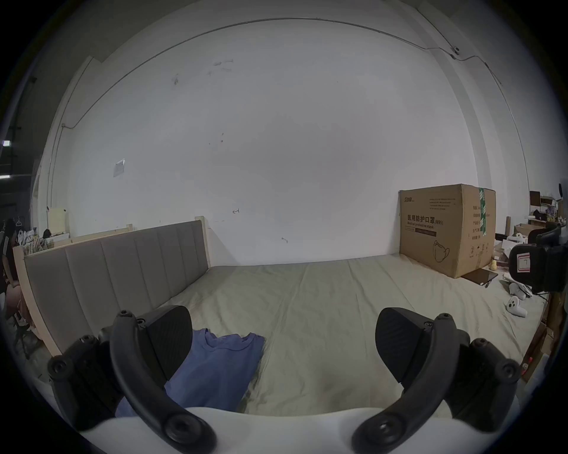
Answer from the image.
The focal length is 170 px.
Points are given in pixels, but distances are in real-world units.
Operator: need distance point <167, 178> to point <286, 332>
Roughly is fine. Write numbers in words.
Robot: one hundred thirty-nine centimetres
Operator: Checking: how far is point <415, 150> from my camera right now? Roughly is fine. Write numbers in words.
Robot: one hundred five centimetres
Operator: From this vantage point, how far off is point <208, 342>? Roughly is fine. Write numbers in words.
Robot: thirty-nine centimetres
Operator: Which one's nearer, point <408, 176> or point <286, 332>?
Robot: point <286, 332>
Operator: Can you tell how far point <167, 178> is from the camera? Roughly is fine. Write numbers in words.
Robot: one hundred fourteen centimetres
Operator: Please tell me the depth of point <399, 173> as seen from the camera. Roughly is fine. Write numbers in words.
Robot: one hundred nine centimetres
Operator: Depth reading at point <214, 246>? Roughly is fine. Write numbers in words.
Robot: one hundred twenty centimetres
